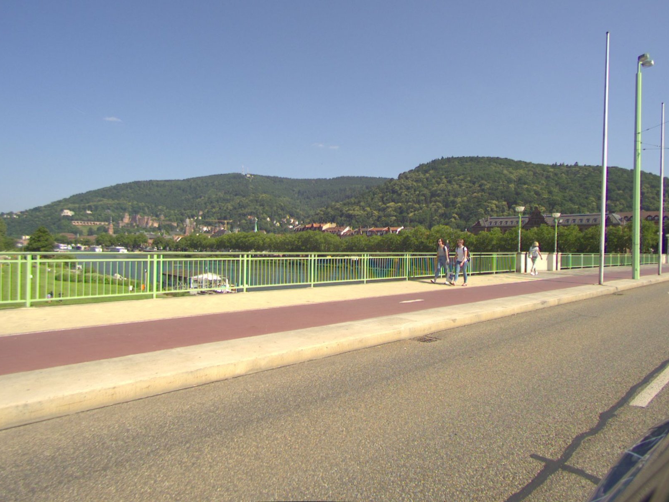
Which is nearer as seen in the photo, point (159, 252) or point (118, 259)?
point (118, 259)

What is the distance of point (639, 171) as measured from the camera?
71.4 ft

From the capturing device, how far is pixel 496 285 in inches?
599

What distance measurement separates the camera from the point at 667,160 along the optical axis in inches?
1021

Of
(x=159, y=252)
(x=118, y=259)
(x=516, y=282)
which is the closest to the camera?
(x=118, y=259)

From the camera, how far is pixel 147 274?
915 centimetres

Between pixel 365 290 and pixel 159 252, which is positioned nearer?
pixel 159 252

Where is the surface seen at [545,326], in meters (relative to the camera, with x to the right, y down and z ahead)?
(4.18, 1.44, 8.61)

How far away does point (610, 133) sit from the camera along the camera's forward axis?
57.5ft

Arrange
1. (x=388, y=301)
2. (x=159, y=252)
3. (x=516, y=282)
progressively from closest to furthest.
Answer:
(x=159, y=252)
(x=388, y=301)
(x=516, y=282)

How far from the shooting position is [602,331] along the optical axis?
320 inches

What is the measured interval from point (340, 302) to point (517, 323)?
147 inches

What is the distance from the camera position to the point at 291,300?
9.60m

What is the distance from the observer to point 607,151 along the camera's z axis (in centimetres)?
1751

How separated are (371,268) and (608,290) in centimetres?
866

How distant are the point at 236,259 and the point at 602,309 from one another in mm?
9560

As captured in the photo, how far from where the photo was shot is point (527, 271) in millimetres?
23224

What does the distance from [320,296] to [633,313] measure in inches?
309

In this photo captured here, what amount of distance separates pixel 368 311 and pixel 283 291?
11.6 feet

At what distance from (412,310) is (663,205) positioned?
24.9 meters

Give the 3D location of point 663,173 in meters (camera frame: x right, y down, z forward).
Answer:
(19.39, -4.42, 25.98)

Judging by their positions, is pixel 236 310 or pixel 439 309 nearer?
pixel 236 310

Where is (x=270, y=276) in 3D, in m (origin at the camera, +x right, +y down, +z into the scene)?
(-1.83, 0.70, 11.67)
